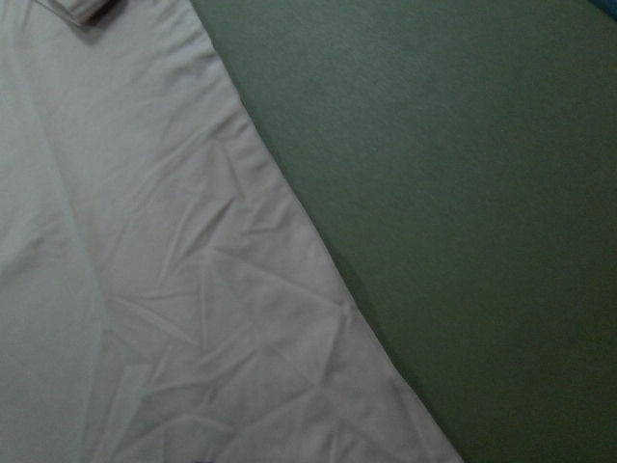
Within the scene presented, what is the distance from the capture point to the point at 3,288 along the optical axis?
0.830 ft

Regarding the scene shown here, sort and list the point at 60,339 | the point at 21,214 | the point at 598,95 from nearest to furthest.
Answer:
the point at 598,95 → the point at 60,339 → the point at 21,214

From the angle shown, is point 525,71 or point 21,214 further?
point 21,214

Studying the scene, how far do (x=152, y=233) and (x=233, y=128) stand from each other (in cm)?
6.9

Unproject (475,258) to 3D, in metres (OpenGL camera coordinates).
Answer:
(0.068, -0.012, -0.184)

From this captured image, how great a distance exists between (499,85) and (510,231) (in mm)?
66

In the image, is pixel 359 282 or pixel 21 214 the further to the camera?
pixel 21 214

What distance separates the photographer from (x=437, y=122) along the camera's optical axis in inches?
7.96

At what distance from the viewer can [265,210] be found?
0.711 feet

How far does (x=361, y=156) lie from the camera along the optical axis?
209 millimetres

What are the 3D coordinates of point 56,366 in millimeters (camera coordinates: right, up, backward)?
(-131, -71, -231)

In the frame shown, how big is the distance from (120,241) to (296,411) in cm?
12.8

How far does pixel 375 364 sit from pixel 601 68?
15.6cm

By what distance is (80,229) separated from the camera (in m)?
0.248

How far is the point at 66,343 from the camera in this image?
233 millimetres

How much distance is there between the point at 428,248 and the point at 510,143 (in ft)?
0.187

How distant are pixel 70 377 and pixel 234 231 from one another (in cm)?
11.3

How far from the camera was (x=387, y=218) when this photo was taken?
19.8 centimetres

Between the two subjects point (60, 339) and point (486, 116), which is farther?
point (60, 339)

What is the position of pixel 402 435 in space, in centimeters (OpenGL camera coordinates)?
(3.6, -8.1, -17.5)

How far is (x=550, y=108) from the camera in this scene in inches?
7.43

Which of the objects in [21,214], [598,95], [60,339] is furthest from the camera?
[21,214]

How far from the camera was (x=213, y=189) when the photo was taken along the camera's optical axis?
22.8cm
